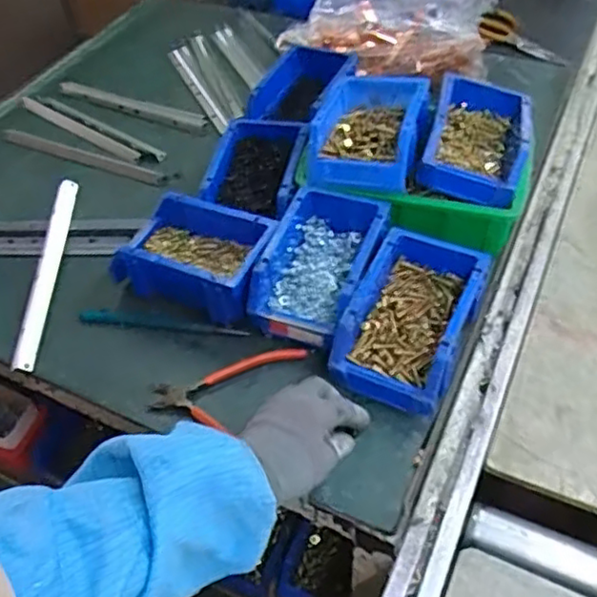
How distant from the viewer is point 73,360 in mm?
659

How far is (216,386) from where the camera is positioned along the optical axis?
61.7 centimetres

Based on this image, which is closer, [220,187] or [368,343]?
[368,343]

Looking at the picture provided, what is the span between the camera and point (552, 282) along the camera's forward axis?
2.308 ft

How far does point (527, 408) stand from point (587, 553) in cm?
13.3

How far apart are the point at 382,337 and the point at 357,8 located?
1.862ft

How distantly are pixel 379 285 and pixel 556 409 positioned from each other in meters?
0.204

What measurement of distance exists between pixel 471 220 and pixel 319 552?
1.613 feet

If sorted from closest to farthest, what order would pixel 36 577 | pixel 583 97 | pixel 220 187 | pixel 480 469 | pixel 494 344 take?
pixel 36 577 → pixel 480 469 → pixel 494 344 → pixel 220 187 → pixel 583 97

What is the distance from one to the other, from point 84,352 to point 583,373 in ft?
1.650

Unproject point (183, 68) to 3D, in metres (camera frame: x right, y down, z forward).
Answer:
(-0.188, -0.376, 1.045)

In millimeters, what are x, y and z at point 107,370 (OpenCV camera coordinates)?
(-196, 74, 655)

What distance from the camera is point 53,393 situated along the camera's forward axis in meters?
0.636

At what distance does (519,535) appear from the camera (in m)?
0.545

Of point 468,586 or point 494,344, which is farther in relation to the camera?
point 494,344

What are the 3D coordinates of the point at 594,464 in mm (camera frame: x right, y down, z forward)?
(259, 146, 560)

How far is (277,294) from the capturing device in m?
0.652

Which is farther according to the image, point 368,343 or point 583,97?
point 583,97

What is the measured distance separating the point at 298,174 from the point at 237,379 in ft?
0.778

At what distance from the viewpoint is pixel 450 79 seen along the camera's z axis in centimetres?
71.5

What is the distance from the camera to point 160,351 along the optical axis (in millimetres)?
656

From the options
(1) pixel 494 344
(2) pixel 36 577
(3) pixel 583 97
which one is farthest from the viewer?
(3) pixel 583 97

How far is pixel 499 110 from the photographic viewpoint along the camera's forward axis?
0.734 m
